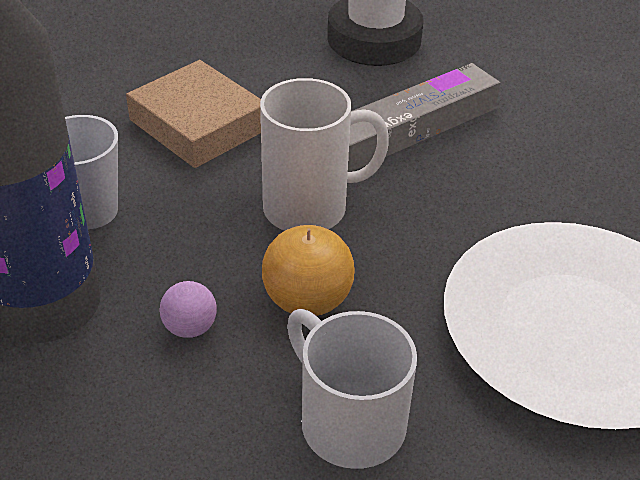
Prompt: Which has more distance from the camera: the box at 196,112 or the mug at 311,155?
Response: The box

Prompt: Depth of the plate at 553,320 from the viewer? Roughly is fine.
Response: 0.73 m

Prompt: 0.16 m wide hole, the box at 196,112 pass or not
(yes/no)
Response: Yes

